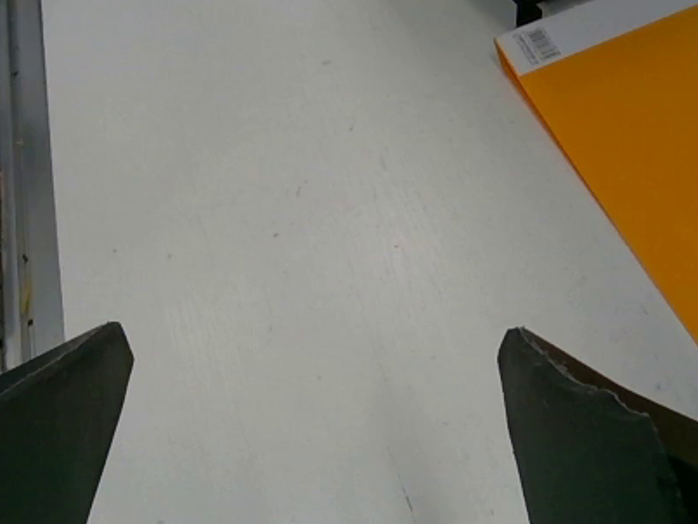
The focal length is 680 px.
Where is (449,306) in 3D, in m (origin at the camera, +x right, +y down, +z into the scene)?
(0.053, 0.024, 0.357)

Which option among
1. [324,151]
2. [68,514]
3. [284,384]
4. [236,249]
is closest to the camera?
[68,514]

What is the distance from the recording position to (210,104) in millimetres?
471

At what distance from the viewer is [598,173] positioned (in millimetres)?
381

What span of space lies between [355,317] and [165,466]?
0.403 feet

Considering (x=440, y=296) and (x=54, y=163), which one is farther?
(x=54, y=163)

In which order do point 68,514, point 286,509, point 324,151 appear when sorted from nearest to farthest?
point 68,514, point 286,509, point 324,151

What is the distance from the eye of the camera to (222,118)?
0.462 meters

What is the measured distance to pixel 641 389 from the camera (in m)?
0.317

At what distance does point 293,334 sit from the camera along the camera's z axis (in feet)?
1.193

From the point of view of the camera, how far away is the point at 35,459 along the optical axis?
4.16 inches

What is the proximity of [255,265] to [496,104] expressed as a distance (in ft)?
0.592

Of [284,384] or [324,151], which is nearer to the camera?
[284,384]

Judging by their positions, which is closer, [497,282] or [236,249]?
[497,282]

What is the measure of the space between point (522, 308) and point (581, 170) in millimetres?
94

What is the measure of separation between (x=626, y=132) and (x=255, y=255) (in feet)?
0.739

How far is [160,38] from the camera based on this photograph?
521 mm

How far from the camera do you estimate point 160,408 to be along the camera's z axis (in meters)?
0.354

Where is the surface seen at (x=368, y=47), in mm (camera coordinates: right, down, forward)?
(13, -150, 474)

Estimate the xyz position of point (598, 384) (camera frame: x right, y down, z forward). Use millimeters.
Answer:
(40, 20, 110)

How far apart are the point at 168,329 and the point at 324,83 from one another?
0.651 ft

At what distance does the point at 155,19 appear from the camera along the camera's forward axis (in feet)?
1.757

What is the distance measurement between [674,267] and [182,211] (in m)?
0.283
